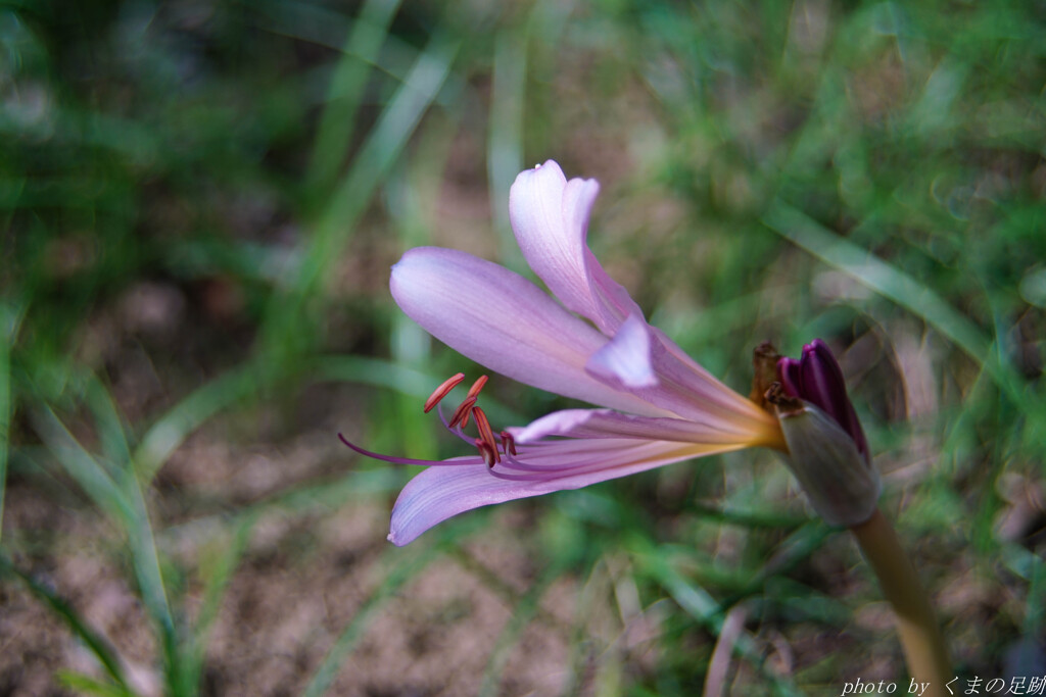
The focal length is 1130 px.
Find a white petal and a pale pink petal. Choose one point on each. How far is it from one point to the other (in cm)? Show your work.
White petal: at (565, 244), depth: about 19.5 cm
Pale pink petal: at (489, 488), depth: about 20.0 cm
Difference in the image plane: about 4.5 cm
Depth difference = 20.0 - 19.5 = 0.5 cm
Total distance = sqrt(difference in the image plane^2 + depth difference^2) = sqrt(4.5^2 + 0.5^2) = 4.5 cm
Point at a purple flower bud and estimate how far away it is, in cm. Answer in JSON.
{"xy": [822, 388], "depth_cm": 20.1}
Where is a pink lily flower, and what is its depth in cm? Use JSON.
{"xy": [557, 363], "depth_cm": 20.5}
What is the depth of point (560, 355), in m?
0.20
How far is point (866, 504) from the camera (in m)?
0.20
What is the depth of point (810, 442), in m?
0.20
